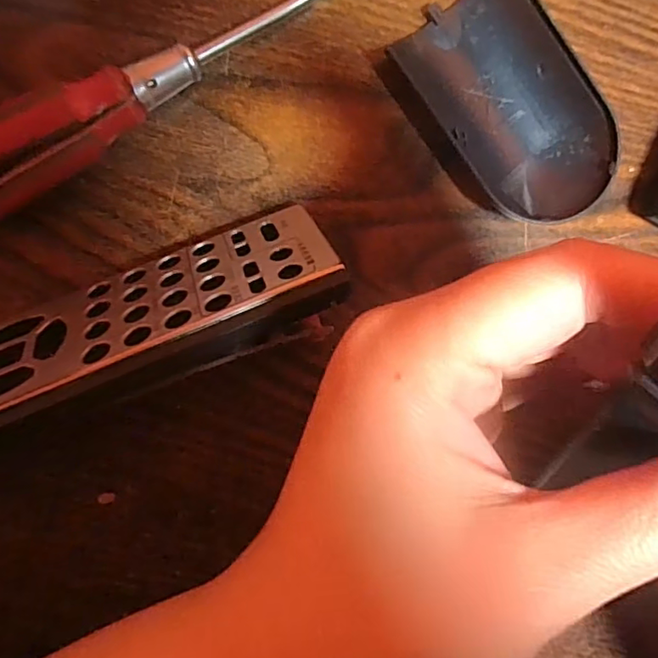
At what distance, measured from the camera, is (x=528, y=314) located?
0.320 feet

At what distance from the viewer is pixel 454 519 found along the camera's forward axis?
10.0 centimetres

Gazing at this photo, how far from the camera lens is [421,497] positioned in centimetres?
10.0

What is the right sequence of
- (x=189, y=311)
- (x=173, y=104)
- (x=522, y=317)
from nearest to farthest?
1. (x=522, y=317)
2. (x=189, y=311)
3. (x=173, y=104)

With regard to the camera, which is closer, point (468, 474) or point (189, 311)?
point (468, 474)

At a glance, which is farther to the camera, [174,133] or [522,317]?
[174,133]

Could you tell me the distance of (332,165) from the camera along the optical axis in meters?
0.18

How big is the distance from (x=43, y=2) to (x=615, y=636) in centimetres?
28.5

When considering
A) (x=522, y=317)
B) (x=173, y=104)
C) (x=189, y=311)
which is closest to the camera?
(x=522, y=317)

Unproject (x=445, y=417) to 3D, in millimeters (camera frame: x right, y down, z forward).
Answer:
(20, 15, 101)

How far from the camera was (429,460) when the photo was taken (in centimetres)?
10.1

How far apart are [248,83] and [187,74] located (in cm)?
2.1

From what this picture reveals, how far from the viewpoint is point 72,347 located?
0.15 m

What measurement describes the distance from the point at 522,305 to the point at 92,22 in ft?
0.51

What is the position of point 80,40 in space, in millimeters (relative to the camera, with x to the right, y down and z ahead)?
(-76, -88, 165)

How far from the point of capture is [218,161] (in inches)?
6.91

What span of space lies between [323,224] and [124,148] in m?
0.07

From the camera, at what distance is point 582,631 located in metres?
0.22

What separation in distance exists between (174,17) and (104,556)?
16.9 cm

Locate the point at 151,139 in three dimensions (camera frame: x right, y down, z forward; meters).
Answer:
(-0.055, -0.059, 0.171)

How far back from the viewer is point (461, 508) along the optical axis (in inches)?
3.97

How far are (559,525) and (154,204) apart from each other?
0.459 ft
